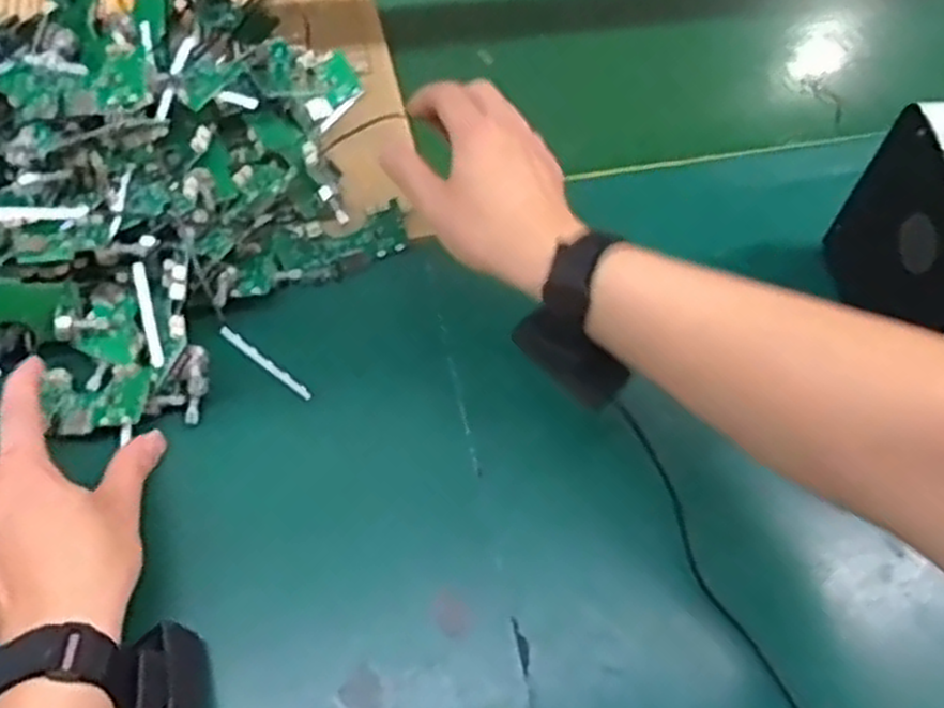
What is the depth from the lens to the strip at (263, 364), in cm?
50.6
